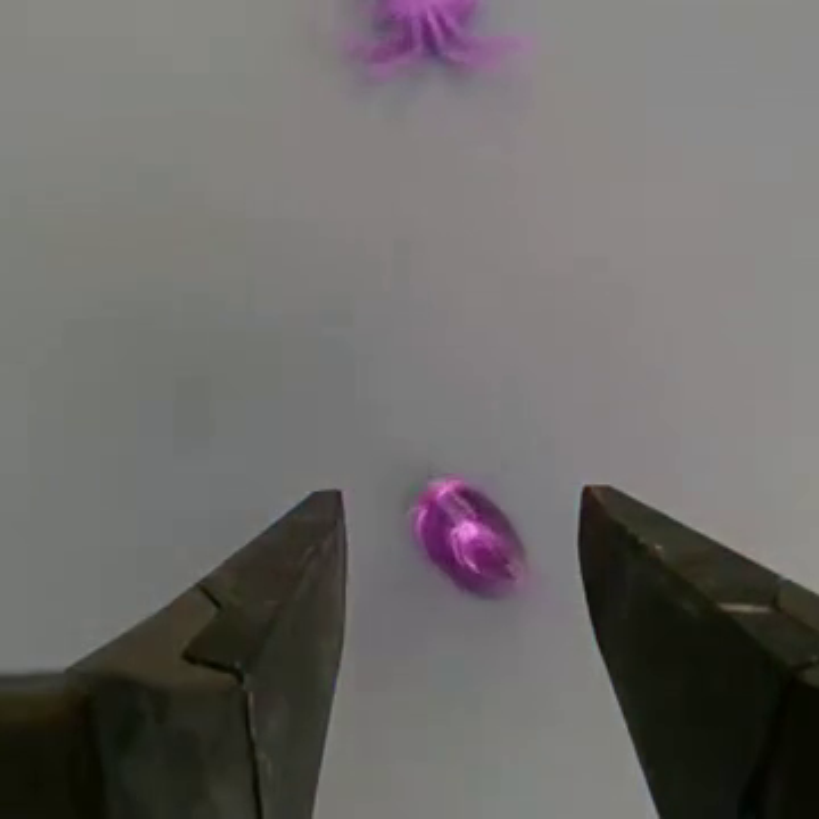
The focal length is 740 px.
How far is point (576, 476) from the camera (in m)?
0.131
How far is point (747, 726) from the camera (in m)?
0.064
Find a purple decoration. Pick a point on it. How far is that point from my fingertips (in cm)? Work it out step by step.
Where the fingertips would meet: at (457, 533), depth ~ 10.9 cm
Purple decoration: at (465, 533), depth ~ 12.7 cm
Ahead = object depth - fingertip depth = 12.7 - 10.9 = 1.8 cm
Right of the fingertips ~ 0.3 cm
Down from the fingertips ~ 0.3 cm
Straight-line distance = sqrt(ahead**2 + right**2 + down**2) = sqrt(1.8**2 + 0.3**2 + 0.3**2) = 1.8 cm
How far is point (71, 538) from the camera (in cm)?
11.8
